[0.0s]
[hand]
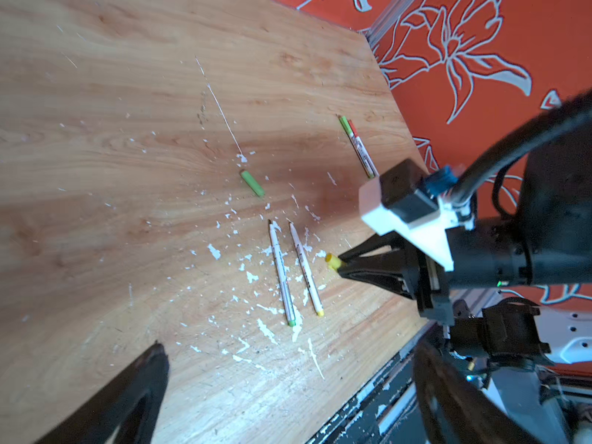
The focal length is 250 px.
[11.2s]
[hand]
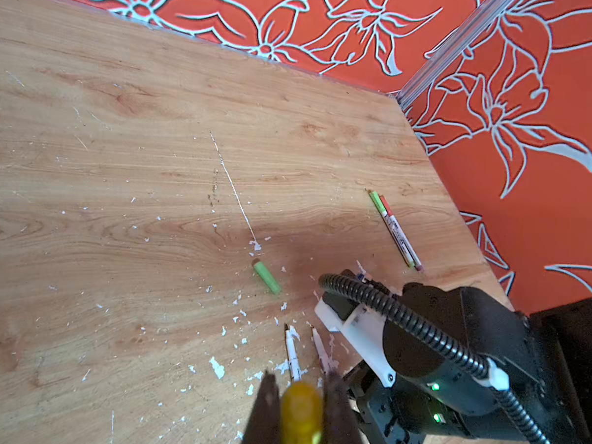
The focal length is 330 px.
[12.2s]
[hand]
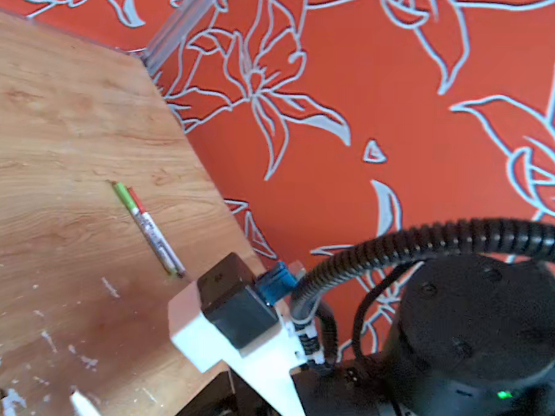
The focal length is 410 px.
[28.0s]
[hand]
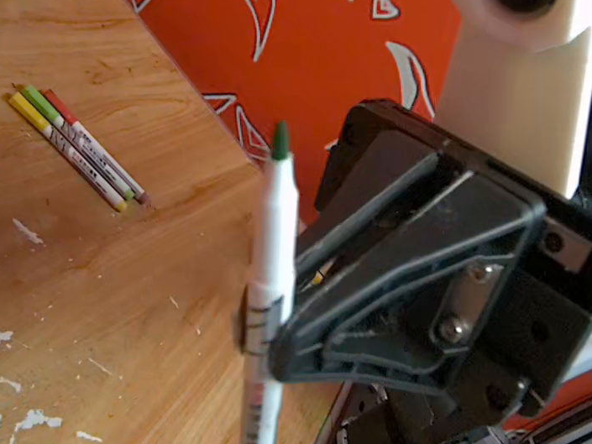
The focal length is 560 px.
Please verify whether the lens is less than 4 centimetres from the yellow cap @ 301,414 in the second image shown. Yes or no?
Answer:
No
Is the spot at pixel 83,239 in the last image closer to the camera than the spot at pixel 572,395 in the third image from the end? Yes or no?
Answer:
No
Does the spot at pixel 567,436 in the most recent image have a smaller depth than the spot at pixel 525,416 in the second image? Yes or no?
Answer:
No
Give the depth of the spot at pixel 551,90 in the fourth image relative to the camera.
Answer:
16.5 centimetres
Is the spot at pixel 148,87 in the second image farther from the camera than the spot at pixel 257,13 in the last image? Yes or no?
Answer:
No
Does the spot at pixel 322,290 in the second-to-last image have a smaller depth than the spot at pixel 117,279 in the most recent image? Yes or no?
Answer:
Yes
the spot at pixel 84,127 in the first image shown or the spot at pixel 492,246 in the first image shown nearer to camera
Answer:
The spot at pixel 492,246 in the first image shown
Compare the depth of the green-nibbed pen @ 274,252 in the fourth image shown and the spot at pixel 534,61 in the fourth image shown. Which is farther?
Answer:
The spot at pixel 534,61 in the fourth image shown
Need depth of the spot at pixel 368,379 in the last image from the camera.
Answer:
15.9 centimetres
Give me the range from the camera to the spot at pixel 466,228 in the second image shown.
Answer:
74.0 centimetres
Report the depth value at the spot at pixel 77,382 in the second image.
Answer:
27.2 centimetres
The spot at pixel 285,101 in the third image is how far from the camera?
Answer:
83.2 centimetres
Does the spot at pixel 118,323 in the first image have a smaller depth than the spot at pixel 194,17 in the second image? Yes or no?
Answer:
Yes
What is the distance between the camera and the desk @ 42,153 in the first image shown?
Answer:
23.9 centimetres
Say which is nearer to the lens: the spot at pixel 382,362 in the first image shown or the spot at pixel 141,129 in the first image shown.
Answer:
The spot at pixel 141,129 in the first image shown
